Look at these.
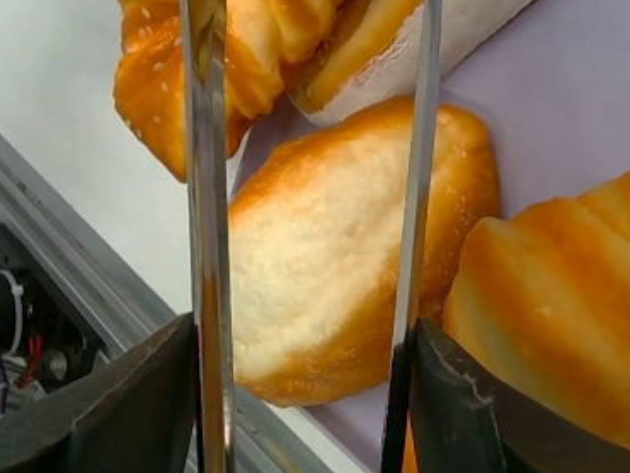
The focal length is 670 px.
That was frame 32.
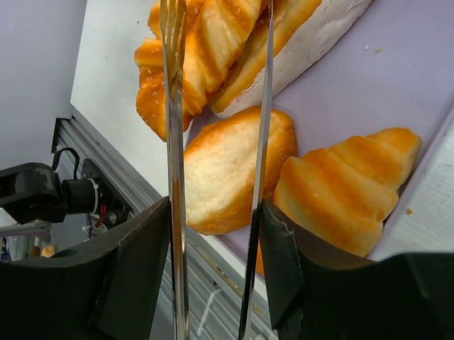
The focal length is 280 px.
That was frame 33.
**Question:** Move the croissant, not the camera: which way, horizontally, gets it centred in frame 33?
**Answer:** Left

